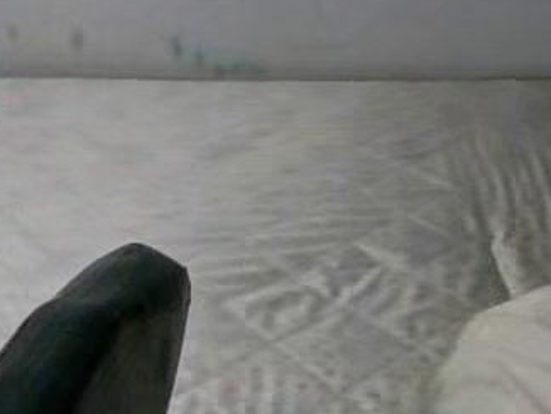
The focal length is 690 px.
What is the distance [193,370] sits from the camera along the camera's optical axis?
680 mm

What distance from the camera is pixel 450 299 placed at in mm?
745

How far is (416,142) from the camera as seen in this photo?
1.071 meters

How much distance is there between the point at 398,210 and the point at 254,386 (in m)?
0.357

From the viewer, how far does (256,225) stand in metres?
0.900

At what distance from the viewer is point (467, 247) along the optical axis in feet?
2.714

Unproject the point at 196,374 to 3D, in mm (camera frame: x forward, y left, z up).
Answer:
(675, 76, -165)

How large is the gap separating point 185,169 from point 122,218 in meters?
0.146

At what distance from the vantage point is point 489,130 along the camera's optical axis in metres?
1.093

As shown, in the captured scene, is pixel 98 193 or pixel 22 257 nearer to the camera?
pixel 22 257

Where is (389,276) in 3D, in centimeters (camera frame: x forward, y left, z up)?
(78.9, -13.5, -8.2)

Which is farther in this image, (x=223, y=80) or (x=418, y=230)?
(x=223, y=80)

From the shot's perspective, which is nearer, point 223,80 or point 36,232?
point 36,232

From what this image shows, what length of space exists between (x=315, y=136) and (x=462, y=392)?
0.650 metres

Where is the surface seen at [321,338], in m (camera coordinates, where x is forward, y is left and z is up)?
(0.706, -0.049, -0.138)

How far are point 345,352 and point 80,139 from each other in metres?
0.661

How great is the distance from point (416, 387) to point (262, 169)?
18.89 inches

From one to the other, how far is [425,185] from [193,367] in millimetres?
446

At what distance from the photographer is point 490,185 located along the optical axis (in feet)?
3.106

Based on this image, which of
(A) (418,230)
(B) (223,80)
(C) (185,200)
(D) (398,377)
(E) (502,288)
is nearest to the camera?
(D) (398,377)

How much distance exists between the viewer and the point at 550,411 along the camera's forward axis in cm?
43.5

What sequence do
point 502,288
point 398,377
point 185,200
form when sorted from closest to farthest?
point 398,377 → point 502,288 → point 185,200

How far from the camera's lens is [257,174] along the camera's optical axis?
1.020m
